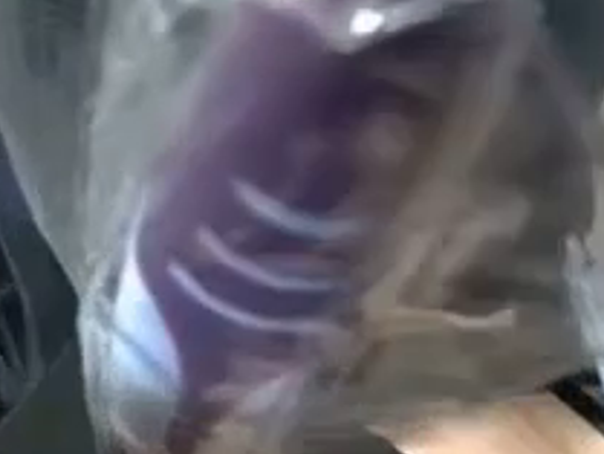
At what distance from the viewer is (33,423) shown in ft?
0.257

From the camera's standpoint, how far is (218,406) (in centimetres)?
6.8

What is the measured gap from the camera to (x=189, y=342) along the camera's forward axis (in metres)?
0.065

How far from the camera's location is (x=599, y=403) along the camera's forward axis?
0.680 m

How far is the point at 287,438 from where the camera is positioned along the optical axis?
0.071 meters

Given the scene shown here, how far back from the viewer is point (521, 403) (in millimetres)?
678

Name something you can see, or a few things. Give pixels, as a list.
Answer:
- toothbrush (261, 258)

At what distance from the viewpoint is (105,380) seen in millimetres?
70
